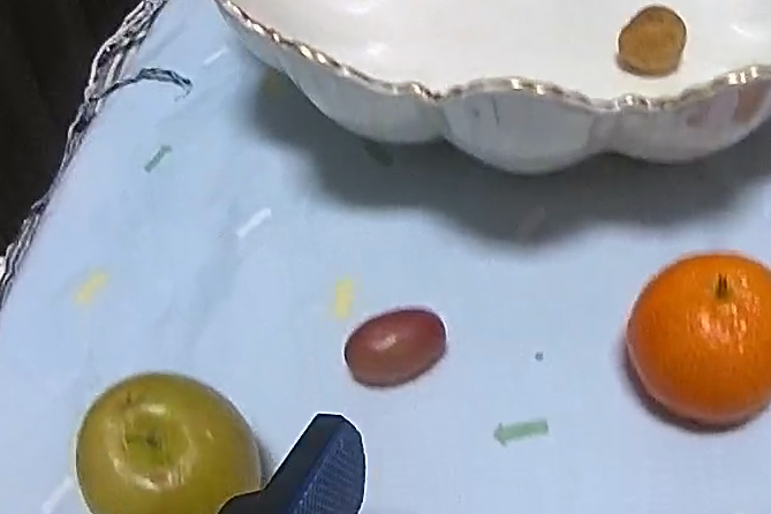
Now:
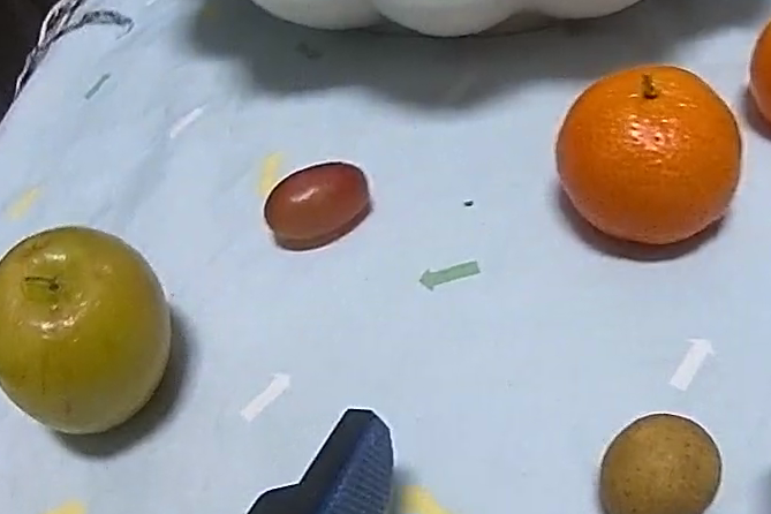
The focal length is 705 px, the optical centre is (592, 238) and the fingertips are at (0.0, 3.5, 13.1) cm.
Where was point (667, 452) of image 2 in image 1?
out of view
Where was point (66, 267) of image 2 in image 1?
[165, 424]
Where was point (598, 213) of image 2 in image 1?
[663, 393]
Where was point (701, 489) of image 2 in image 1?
out of view
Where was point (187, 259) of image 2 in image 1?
[263, 383]
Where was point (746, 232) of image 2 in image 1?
out of view
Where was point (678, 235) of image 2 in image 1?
[732, 416]
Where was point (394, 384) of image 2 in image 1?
out of view
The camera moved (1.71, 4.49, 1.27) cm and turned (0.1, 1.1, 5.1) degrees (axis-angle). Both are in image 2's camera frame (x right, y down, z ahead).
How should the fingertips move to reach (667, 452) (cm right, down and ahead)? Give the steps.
Same point in image 1: out of view, so can't triangulate
Depth ≈ 12.1 cm
Right of the camera = (x - centre x) * depth / focal length = (667 - 592) * 12.1 / 705 = 1.3 cm
Down from the camera = (y - centre y) * depth / focal length = (452 - 238) * 12.1 / 705 = 3.7 cm
Offset = (right, down, depth) - fingertips = (1.3, 3.7, 12.1) - (0.0, 3.5, 13.1) = (1.3, 0.2, -1.0) cm
Is that point where the fingertips would close? yes
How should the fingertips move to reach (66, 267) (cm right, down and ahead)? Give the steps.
Same point in image 1: (165, 424)
Lens distortion: too large to triangulate
Depth ≈ 12.1 cm
Right of the camera ≈ -11.4 cm
Down from the camera ≈ 0.6 cm
Offset = (right, down, depth) - fingertips = (-11.4, 0.6, 12.1) - (0.0, 3.5, 13.1) = (-11.4, -2.9, -1.0) cm
Is that point where the fingertips would close? no
